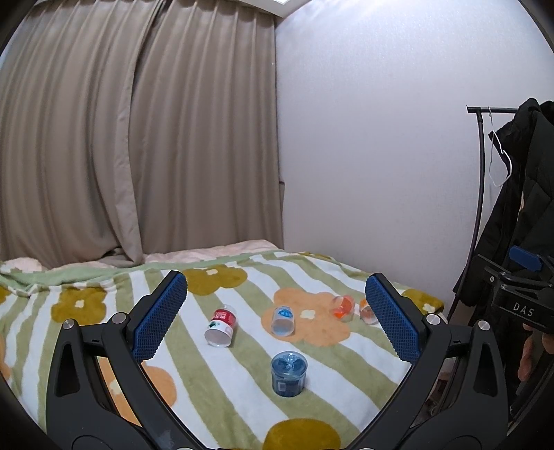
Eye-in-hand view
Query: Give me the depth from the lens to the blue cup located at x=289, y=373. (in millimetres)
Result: 297 mm
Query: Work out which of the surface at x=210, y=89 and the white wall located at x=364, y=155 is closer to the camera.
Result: the white wall located at x=364, y=155
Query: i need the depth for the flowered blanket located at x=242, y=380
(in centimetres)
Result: 33.4 cm
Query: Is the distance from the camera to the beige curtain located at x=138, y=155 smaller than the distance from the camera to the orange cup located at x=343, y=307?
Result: no
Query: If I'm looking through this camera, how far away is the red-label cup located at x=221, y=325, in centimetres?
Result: 45.2 cm
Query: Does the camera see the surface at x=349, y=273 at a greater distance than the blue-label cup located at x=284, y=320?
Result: yes
